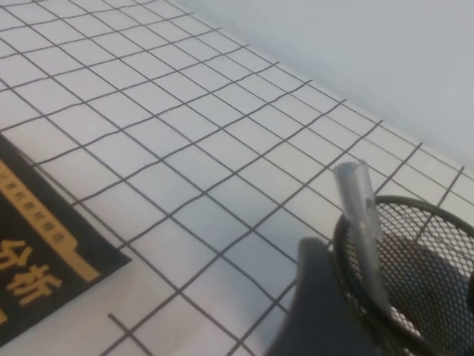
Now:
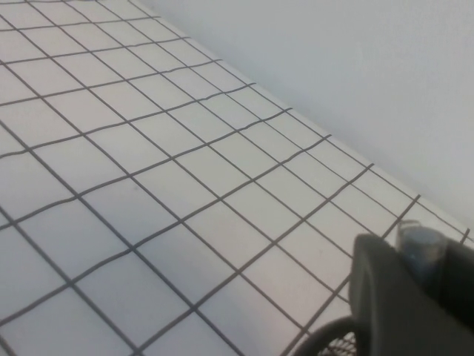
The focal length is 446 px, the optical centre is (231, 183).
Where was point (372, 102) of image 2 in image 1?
[377, 70]
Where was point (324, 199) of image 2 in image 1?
[342, 151]
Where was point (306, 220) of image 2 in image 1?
[329, 168]
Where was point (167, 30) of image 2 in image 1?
[201, 24]
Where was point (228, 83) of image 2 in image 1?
[257, 64]
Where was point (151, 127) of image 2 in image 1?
[202, 106]
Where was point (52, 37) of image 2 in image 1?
[115, 41]
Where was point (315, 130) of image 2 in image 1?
[332, 96]
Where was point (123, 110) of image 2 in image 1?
[179, 95]
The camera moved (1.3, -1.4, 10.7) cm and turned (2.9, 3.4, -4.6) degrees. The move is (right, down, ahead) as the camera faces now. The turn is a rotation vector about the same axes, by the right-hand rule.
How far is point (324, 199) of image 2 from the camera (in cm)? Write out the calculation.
In image 1: (342, 151)
Lens distortion: small
With the camera's turn undone = (342, 151) rotated by (-2.9, -3.4, 4.6) degrees = (315, 182)
Disparity in y = 182 − 199 = -17 px
Pixels from centre = 182 − 183 = -1 px
Depth = (focal length × move down − pixels from centre × move ahead) / disparity = (446 × (-1.4) − (-1) × 10.7) / (-17) = (-624.4 − (-10.7)) / (-17) = -613.7 / (-17) = 36.1 cm
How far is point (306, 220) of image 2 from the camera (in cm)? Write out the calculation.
In image 1: (329, 168)
Lens distortion: small
With the camera's turn undone = (329, 168) rotated by (-2.9, -3.4, 4.6) degrees = (302, 197)
Disparity in y = 197 − 220 = -23 px
Pixels from centre = 197 − 183 = 14 px
Depth = (focal length × move down − pixels from centre × move ahead) / disparity = (446 × (-1.4) − 14 × 10.7) / (-23) = (-624.4 − 149.8) / (-23) = -774.2 / (-23) = 33.7 cm
